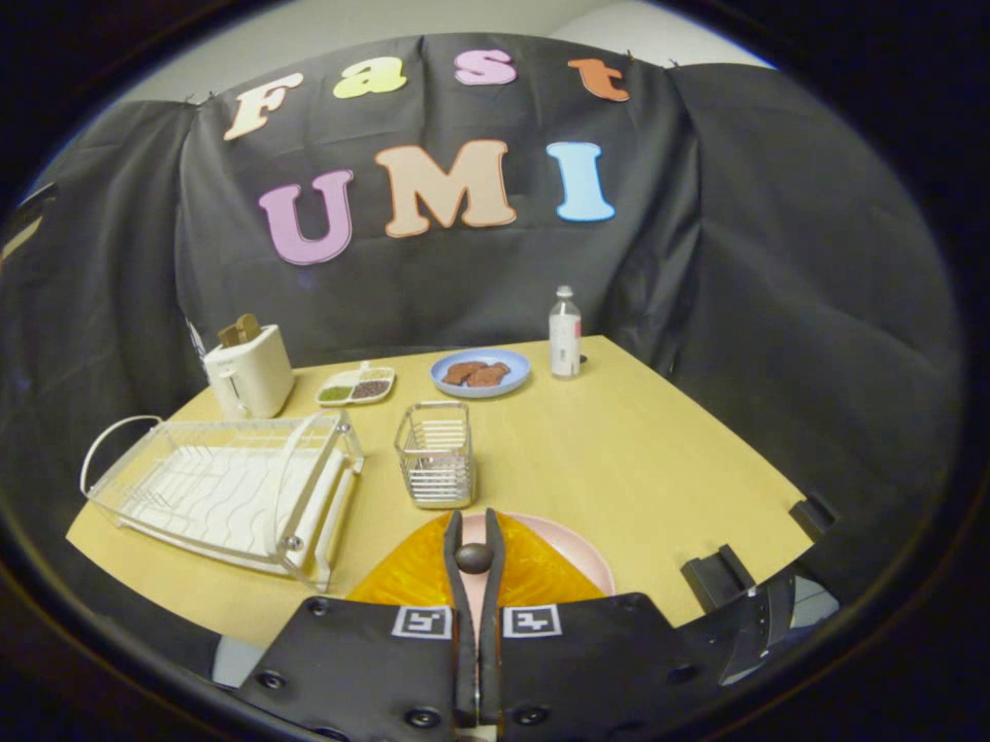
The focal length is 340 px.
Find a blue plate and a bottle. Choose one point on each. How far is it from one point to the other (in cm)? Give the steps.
Blue plate: pixel (490, 353), depth ≈ 77.1 cm
Bottle: pixel (563, 323), depth ≈ 61.5 cm
Offset in the image plane ≈ 14.2 cm
Depth offset = 77.1 - 61.5 = 15.6 cm
Straight-line distance = sqrt(offset in the image plane^2 + depth offset^2) = sqrt(14.2^2 + 15.6^2) = 21.1 cm
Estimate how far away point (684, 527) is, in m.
0.308
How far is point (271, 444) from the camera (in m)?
0.531
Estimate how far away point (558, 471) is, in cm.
43.9
